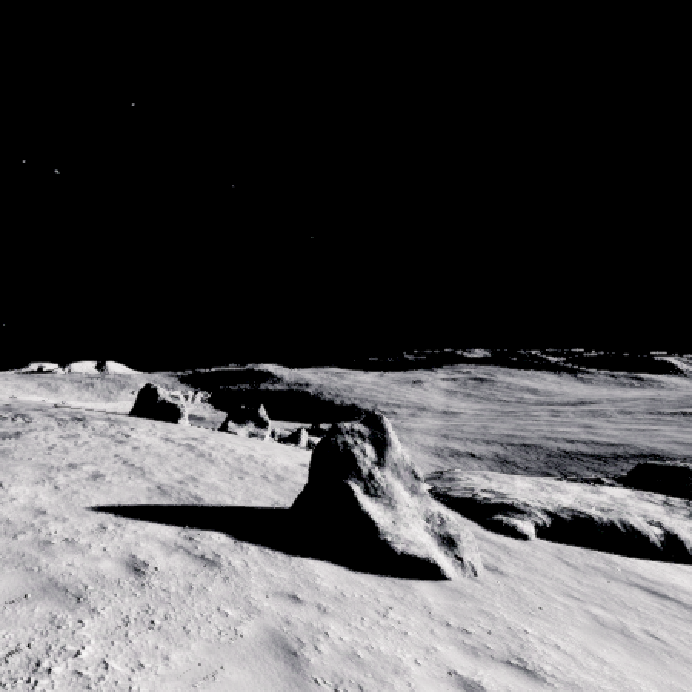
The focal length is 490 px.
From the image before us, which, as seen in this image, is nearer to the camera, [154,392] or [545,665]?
[545,665]

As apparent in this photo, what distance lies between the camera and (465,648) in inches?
252

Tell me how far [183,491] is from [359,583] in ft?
15.6

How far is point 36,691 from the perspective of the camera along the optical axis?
3.74 meters

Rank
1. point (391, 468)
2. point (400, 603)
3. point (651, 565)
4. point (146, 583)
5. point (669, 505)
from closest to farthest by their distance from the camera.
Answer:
point (146, 583)
point (400, 603)
point (391, 468)
point (651, 565)
point (669, 505)

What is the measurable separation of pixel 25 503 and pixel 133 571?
2912 mm

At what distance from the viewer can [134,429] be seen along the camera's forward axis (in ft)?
62.9

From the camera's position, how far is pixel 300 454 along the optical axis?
23.6 metres

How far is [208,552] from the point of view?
7.39 meters

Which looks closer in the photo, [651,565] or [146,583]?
[146,583]

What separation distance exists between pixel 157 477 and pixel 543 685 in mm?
8597

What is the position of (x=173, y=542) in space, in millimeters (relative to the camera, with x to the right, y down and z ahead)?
(-2659, 2979, 7465)

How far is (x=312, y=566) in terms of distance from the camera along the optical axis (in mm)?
7908

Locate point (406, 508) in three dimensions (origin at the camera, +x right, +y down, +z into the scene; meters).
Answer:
(1.17, 3.28, 10.27)

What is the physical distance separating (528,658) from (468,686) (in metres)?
1.47

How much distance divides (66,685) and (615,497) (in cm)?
2543

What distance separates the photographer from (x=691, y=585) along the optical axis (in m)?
13.2

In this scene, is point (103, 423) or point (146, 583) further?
point (103, 423)

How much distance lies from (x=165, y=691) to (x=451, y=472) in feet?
76.0

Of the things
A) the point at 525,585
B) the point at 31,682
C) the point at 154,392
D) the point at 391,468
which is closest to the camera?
the point at 31,682

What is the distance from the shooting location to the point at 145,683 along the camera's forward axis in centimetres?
416

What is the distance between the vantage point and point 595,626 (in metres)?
8.41

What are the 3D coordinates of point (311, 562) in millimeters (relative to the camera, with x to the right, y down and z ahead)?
(-600, 3475, 8102)
